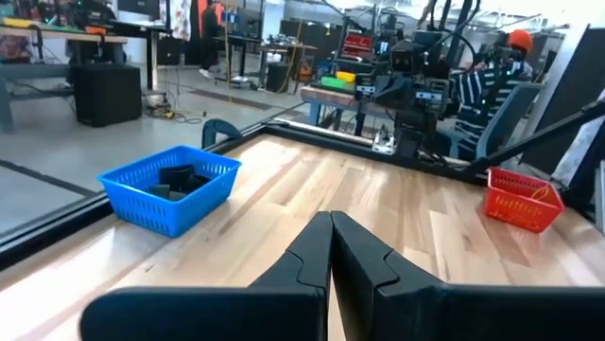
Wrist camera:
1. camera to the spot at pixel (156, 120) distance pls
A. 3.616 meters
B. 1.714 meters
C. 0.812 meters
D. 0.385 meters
A.
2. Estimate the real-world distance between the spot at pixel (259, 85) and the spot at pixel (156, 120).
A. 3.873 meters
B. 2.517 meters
B.
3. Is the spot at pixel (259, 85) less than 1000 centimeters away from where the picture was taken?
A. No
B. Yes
B.
